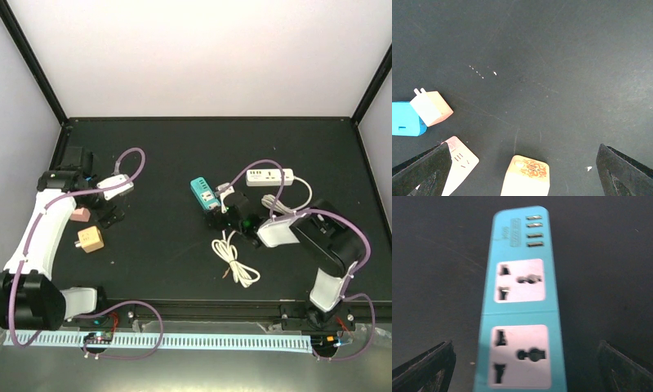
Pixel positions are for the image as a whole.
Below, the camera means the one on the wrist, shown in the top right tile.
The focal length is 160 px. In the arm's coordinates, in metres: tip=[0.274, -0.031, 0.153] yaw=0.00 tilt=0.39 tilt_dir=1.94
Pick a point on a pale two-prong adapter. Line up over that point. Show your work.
Pale two-prong adapter: at (431, 106)
Where the gripper would land: (539, 112)
Offset right in the image ~ -0.148 m
Offset up in the image ~ 0.010 m
Image right, in the arm's axes = (cos(yaw), sin(yaw)) = (cos(0.00), sin(0.00)) = (1.000, 0.000)
Image up, in the arm's axes = (-sin(yaw), cos(yaw)) = (0.000, 1.000)
Move = offset right * image right + offset up * image up = -0.148 * (1.000, 0.000) + 0.010 * (0.000, 1.000) = (-0.148, 0.010) m
New position = tip + move = (0.274, -0.031) + (-0.148, 0.010) = (0.126, -0.021) m
Length of the move = sqrt((-0.148)**2 + 0.010**2) = 0.148 m
Lined up already (within 0.02 m)? 0.148 >= 0.02, so no
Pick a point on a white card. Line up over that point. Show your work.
White card: at (460, 160)
Where the gripper would land: (539, 112)
Offset right in the image ~ -0.112 m
Offset up in the image ~ -0.070 m
Image right, in the arm's axes = (cos(yaw), sin(yaw)) = (cos(0.00), sin(0.00)) = (1.000, 0.000)
Image up, in the arm's axes = (-sin(yaw), cos(yaw)) = (0.000, 1.000)
Move = offset right * image right + offset up * image up = -0.112 * (1.000, 0.000) + (-0.070) * (0.000, 1.000) = (-0.112, -0.070) m
New position = tip + move = (0.274, -0.031) + (-0.112, -0.070) = (0.162, -0.101) m
Length of the move = sqrt((-0.112)**2 + (-0.070)**2) = 0.132 m
Lined up already (within 0.02 m)? 0.132 >= 0.02, so no
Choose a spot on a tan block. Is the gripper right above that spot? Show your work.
Tan block: at (526, 176)
Where the gripper would land: (539, 112)
Offset right in the image ~ -0.012 m
Offset up in the image ~ -0.075 m
Image right, in the arm's axes = (cos(yaw), sin(yaw)) = (cos(0.00), sin(0.00)) = (1.000, 0.000)
Image up, in the arm's axes = (-sin(yaw), cos(yaw)) = (0.000, 1.000)
Move = offset right * image right + offset up * image up = -0.012 * (1.000, 0.000) + (-0.075) * (0.000, 1.000) = (-0.012, -0.075) m
New position = tip + move = (0.274, -0.031) + (-0.012, -0.075) = (0.262, -0.106) m
Length of the move = sqrt((-0.012)**2 + (-0.075)**2) = 0.076 m
Lined up (within 0.02 m)? 0.076 >= 0.02, so no
